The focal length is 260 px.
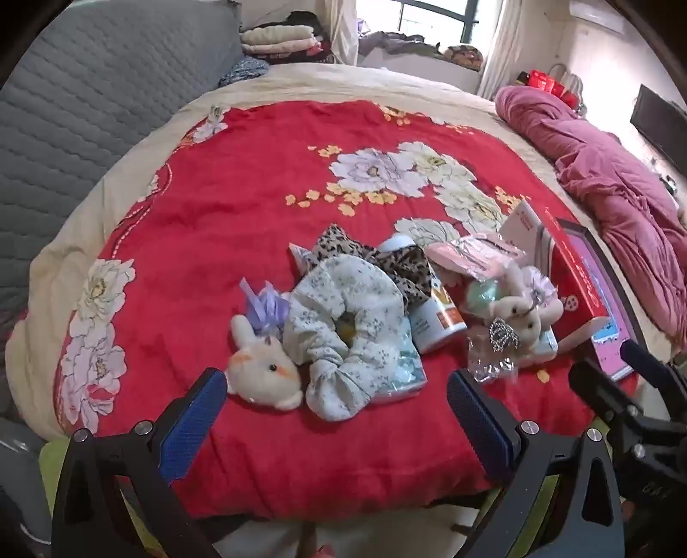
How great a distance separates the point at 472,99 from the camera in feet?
3.527

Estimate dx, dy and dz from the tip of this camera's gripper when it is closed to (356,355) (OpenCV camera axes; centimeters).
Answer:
(1.2, 0.7, 4.4)

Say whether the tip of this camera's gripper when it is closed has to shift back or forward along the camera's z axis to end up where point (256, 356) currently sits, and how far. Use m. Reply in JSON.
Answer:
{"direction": "forward", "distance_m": 0.048}

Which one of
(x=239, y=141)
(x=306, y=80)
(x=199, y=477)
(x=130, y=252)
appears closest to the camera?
(x=199, y=477)

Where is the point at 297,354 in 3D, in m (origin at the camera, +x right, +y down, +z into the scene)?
(-0.030, 0.044, 0.187)

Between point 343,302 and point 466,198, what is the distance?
1.073 feet

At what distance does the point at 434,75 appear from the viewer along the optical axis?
6.574 ft

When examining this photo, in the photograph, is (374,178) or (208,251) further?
(374,178)

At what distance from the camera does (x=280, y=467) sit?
160 mm

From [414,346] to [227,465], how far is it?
17.4 centimetres

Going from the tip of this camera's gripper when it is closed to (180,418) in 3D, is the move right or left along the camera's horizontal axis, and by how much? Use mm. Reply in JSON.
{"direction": "left", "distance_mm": 53}

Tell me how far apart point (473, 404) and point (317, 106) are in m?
0.669

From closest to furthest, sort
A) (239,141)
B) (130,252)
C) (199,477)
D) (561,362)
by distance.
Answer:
(199,477), (561,362), (130,252), (239,141)

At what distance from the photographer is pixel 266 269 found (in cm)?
25.4

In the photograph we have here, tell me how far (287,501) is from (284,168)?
1.395 ft

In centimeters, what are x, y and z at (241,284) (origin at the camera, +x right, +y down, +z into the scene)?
(-8.0, -0.7, 20.9)

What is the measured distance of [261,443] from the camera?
0.167 metres

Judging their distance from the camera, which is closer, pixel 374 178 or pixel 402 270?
pixel 402 270

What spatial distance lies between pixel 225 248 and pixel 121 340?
5.96 inches

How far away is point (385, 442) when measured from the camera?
17.6 centimetres

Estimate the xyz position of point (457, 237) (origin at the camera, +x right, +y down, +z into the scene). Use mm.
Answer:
(154, -74, 315)

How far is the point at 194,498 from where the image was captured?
0.136m

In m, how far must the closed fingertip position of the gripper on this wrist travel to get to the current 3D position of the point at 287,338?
0.065

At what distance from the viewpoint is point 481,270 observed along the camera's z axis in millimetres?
230

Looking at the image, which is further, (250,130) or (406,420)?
(250,130)

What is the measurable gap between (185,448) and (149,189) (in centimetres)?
45.8

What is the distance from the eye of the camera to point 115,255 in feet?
0.849
